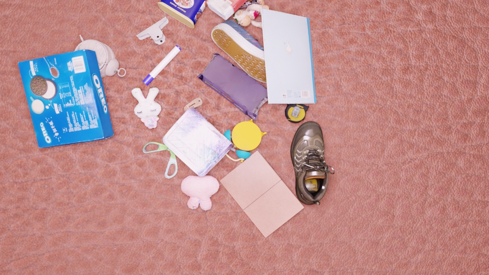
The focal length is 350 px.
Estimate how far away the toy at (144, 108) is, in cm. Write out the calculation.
Edges: (150, 88), (155, 127)
Physical size ≈ 11.3 cm
Size in pixels = √((155 − 150)² + (127 − 88)²) = 39 px
Depth = focal length × physical size ÷ size in pixels = 350 × 11.3 ÷ 39 = 101.4 cm
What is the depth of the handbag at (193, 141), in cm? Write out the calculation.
Edges: (175, 122), (218, 162)
Physical size ≈ 16.2 cm
Size in pixels = √((218 − 175)² + (162 − 122)²) = 59 px
Depth = focal length × physical size ÷ size in pixels = 350 × 16.2 ÷ 59 = 96.1 cm
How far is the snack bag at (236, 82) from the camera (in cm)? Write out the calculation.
Edges: (207, 64), (261, 105)
Physical size ≈ 19.1 cm
Size in pixels = √((261 − 207)² + (105 − 64)²) = 68 px
Depth = focal length × physical size ÷ size in pixels = 350 × 19.1 ÷ 68 = 98.3 cm
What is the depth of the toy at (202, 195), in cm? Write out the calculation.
Edges: (180, 187), (219, 187)
Physical size ≈ 10.9 cm
Size in pixels = 219 − 180 = 39 px
Depth = focal length × physical size ÷ size in pixels = 350 × 10.9 ÷ 39 = 97.8 cm
